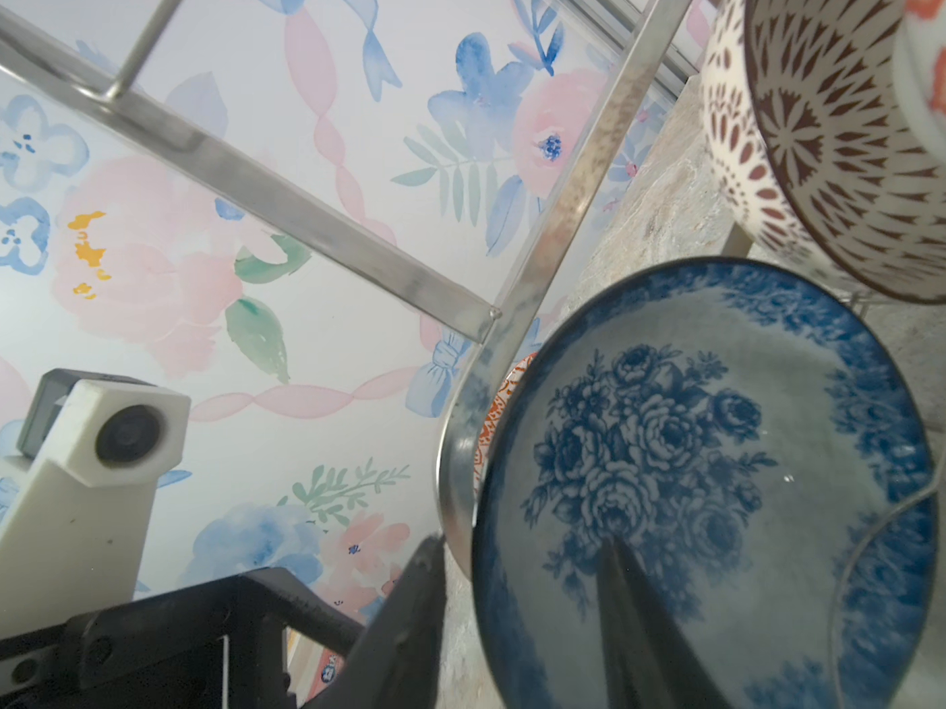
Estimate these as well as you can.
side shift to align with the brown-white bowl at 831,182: Right 11.4 cm.
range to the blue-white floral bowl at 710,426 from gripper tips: 8.5 cm.
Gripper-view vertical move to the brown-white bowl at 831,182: Up.
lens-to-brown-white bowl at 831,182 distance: 16.2 cm.
